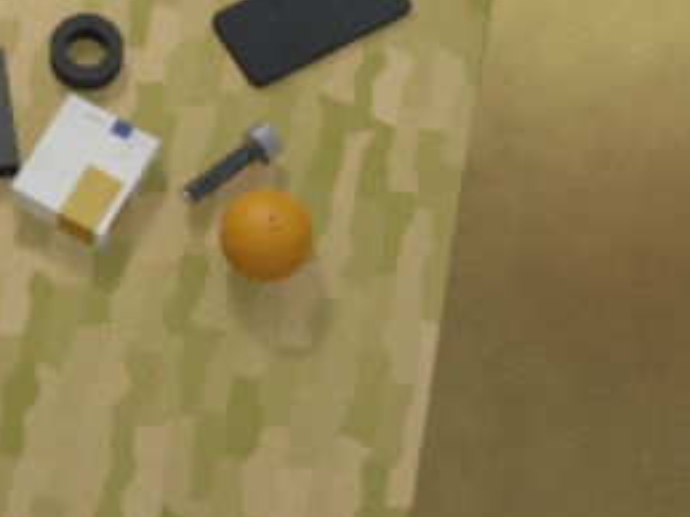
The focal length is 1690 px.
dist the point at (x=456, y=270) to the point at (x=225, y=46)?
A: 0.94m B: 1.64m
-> A: 0.94m
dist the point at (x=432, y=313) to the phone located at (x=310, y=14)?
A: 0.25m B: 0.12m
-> A: 0.25m
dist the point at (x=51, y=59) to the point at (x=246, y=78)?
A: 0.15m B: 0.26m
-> A: 0.15m
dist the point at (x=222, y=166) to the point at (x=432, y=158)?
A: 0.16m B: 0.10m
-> A: 0.16m
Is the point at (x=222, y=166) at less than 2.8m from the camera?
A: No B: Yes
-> B: Yes
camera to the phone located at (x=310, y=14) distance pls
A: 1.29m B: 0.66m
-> A: 1.29m
